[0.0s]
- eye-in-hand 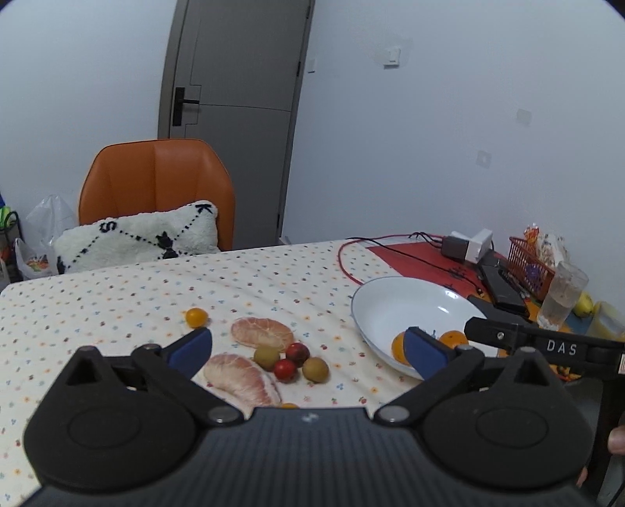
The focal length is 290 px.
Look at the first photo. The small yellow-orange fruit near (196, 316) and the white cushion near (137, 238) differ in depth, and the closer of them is the small yellow-orange fruit.
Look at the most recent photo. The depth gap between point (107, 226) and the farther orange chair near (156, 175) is 0.168 m.
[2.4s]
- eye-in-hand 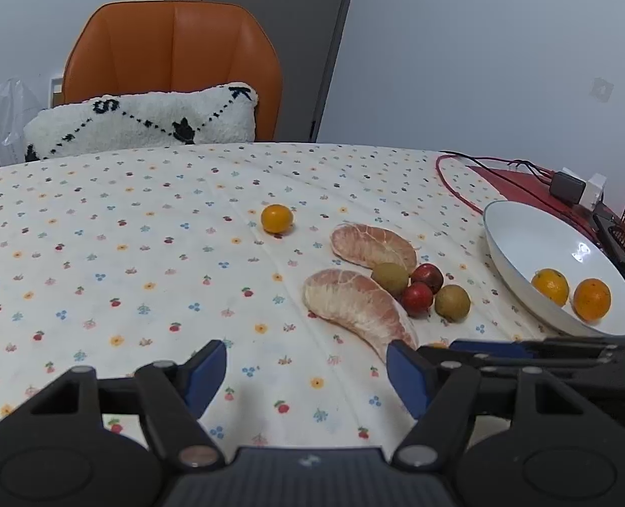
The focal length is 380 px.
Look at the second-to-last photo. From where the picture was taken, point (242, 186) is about 1.851 m away.
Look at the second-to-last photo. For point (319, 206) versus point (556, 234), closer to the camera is point (556, 234).
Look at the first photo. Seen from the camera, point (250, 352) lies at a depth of 0.307 m.
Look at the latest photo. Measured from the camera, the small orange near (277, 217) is 0.299 m away.
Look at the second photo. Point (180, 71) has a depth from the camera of 0.722 m.
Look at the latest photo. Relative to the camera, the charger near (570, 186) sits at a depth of 0.558 m.
